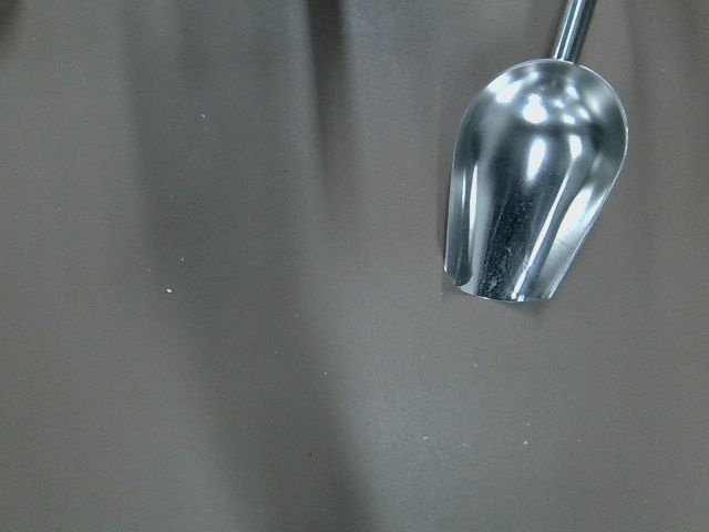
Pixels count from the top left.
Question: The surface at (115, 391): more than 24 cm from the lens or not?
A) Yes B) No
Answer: A) Yes

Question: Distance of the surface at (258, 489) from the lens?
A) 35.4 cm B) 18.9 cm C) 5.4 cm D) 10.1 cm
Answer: A) 35.4 cm

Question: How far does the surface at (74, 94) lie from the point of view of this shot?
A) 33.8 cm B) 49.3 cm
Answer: A) 33.8 cm

